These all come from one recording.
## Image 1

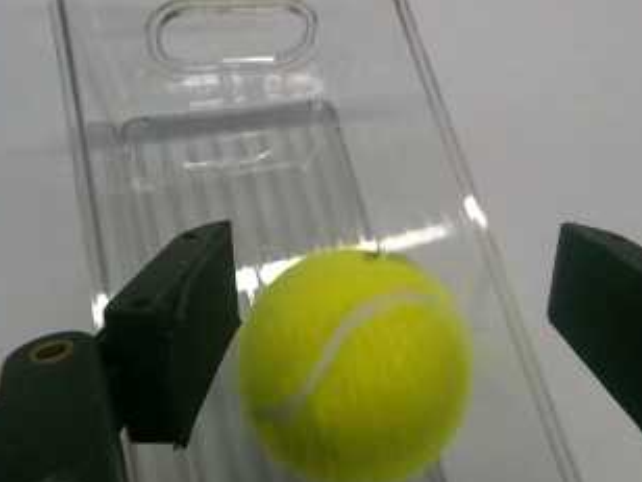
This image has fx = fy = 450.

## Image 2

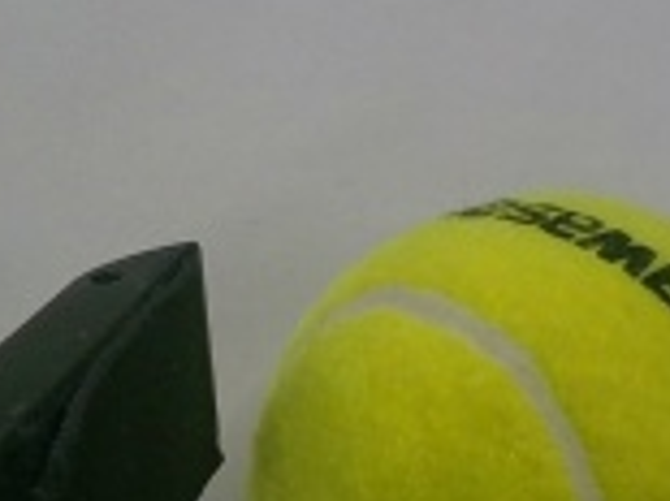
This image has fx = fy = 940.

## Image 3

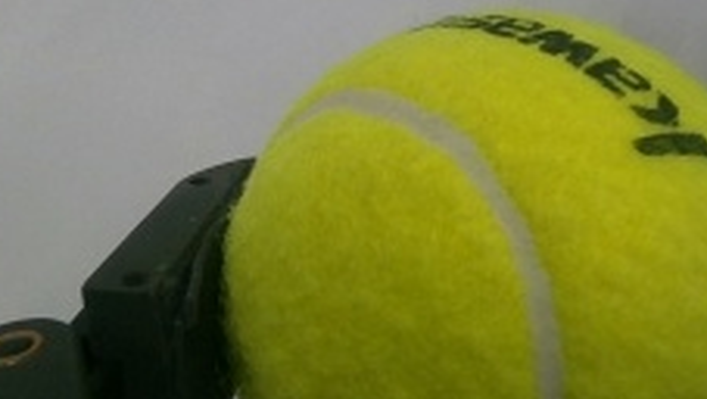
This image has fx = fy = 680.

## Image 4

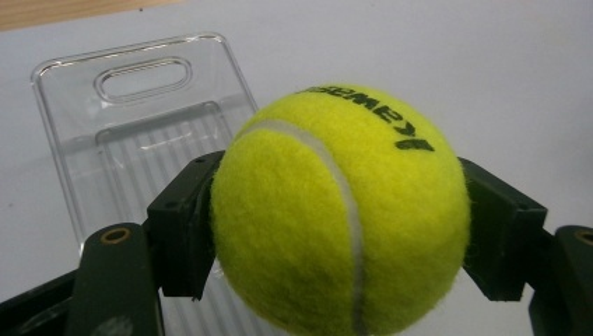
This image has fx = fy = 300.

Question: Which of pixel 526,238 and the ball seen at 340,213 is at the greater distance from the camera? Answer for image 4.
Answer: Pixel 526,238

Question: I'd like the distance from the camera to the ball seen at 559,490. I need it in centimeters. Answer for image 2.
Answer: Approx. 7.3cm

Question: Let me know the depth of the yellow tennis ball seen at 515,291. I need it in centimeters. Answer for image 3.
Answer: Approx. 4.7cm

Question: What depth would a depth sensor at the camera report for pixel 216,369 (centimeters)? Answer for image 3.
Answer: Approx. 8.4cm

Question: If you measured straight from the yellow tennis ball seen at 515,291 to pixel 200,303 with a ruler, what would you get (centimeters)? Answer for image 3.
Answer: Approx. 4.4cm

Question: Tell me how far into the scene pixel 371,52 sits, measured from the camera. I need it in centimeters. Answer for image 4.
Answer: Approx. 30.9cm

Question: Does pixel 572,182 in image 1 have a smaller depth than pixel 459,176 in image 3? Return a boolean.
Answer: False

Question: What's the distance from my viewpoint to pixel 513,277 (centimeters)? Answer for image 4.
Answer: Approx. 7.3cm

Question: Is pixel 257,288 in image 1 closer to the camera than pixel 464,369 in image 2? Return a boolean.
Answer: False

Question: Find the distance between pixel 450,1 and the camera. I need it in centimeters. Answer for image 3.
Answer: Approx. 24.0cm

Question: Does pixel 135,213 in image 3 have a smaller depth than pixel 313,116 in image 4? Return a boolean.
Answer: False

